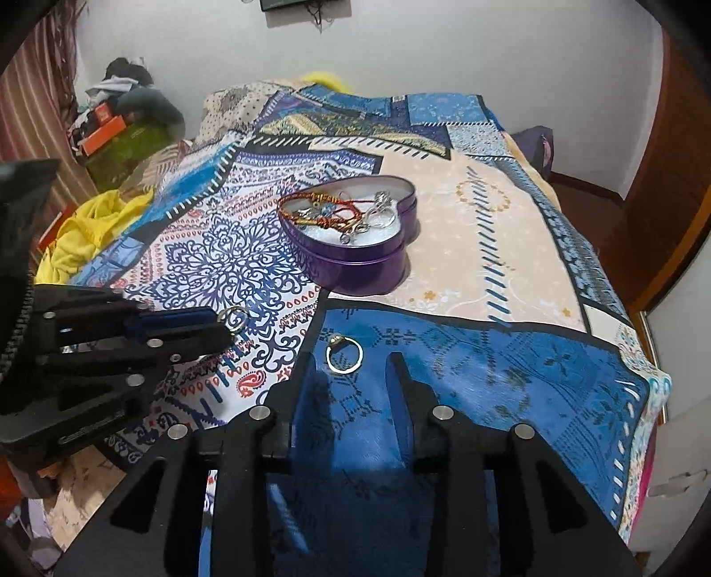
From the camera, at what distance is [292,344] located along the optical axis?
147 millimetres

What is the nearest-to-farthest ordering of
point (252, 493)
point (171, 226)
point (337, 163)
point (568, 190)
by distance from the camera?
point (252, 493), point (171, 226), point (337, 163), point (568, 190)

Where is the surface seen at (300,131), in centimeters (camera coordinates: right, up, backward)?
(-5.8, 20.3, -29.7)

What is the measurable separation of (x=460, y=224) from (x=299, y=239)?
0.125 metres

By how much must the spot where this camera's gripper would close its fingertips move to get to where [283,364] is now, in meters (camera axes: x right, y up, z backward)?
(-0.034, -0.001, -0.010)

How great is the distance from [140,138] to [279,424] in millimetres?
1835

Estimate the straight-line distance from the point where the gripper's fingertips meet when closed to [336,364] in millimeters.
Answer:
9

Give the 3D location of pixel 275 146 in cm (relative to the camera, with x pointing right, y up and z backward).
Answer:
(-8.7, 17.9, -29.2)

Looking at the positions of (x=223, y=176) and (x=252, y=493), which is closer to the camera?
(x=252, y=493)

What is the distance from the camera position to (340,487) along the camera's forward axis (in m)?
0.094

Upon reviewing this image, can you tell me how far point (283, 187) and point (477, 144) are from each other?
0.448 meters

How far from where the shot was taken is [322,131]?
0.966 ft

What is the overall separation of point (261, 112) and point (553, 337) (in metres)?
0.625

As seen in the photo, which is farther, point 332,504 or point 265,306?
point 265,306

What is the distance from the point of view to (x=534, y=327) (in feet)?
0.418

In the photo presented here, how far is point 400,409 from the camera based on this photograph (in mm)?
91

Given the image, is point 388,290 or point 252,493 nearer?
point 252,493

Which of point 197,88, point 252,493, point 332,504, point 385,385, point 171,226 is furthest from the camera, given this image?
point 197,88

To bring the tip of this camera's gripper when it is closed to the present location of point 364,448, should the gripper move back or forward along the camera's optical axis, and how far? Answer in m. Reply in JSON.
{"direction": "back", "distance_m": 0.024}

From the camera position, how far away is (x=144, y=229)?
0.205 m

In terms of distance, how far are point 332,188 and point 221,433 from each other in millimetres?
189

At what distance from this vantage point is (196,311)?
0.146 metres

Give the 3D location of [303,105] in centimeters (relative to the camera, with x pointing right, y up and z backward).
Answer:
(-9.5, 41.8, -50.2)

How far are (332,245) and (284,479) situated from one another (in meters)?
0.118

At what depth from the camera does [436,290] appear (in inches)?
6.25

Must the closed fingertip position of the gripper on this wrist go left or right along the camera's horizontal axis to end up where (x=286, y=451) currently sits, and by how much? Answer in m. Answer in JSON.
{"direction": "left", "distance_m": 0.018}

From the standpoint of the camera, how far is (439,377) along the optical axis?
116 millimetres
